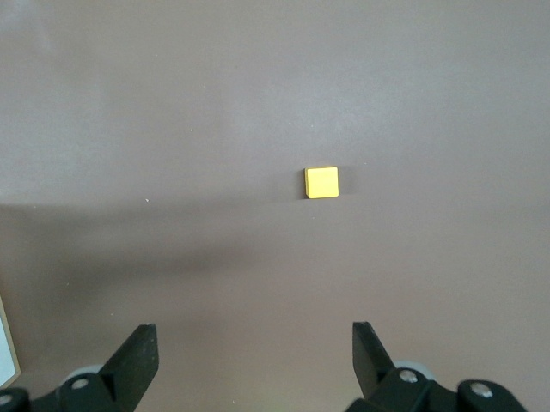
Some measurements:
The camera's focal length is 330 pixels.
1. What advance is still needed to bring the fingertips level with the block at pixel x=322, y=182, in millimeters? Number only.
401
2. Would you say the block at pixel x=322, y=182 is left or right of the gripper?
right
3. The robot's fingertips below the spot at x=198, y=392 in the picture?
no
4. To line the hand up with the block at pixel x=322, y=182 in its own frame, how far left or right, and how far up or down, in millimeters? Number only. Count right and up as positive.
[91, 55]
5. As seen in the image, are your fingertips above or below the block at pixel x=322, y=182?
below
